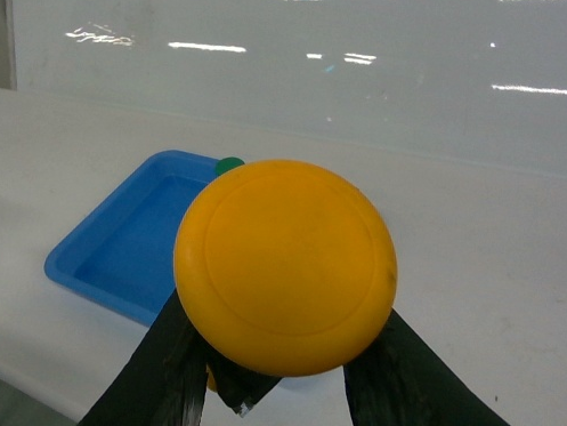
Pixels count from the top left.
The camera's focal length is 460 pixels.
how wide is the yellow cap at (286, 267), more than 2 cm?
yes
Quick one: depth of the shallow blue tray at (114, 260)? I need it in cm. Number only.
55.5
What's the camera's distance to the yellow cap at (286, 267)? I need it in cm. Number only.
7.1
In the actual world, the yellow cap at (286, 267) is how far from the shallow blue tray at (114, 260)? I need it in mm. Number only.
513
